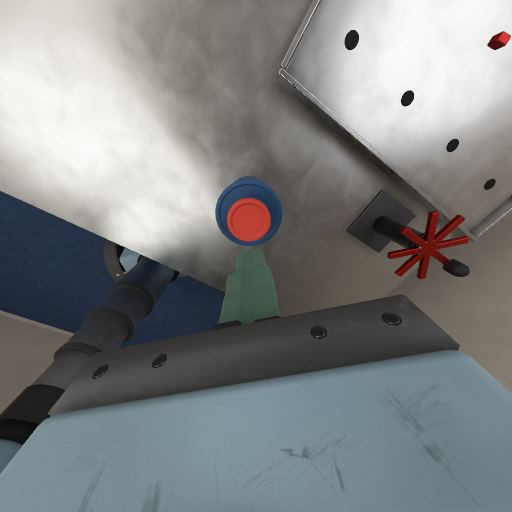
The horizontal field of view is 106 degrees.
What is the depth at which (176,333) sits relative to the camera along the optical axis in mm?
1668

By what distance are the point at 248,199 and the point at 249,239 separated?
52 mm

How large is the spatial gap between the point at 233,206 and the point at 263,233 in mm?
52

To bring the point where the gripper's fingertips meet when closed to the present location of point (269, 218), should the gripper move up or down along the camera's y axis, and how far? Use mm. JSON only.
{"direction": "up", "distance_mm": 52}

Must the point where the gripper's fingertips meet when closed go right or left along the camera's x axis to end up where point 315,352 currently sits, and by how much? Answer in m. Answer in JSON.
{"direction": "right", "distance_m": 0.019}

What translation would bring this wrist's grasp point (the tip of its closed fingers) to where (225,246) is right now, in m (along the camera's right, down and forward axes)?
(-0.064, -0.025, 0.268)

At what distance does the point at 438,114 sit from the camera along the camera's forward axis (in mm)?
307

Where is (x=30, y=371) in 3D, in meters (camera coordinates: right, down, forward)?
(-1.612, 0.826, 1.366)

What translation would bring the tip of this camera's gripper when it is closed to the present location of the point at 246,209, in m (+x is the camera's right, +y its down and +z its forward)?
(-0.009, -0.062, 0.086)

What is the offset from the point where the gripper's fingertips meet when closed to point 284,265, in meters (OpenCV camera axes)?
(0.070, 0.018, 0.294)

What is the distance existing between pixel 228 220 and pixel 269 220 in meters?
0.05

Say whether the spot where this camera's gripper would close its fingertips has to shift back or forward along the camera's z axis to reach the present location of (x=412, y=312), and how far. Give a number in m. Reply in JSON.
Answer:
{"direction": "back", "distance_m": 0.098}

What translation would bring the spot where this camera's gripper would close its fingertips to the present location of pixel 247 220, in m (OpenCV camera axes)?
(-0.008, -0.049, 0.093)

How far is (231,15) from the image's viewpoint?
261 millimetres

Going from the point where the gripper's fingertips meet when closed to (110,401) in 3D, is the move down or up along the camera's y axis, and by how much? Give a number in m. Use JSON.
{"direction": "down", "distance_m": 0.036}

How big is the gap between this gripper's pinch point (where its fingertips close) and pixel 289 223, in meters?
0.27

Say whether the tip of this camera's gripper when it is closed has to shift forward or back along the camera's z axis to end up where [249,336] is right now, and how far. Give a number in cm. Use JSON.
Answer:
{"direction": "back", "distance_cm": 9.2}

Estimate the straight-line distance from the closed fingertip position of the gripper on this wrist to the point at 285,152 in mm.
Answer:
270

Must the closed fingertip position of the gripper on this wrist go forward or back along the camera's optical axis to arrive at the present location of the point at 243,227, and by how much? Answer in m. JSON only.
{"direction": "forward", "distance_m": 0.097}

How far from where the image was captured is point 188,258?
1.417ft
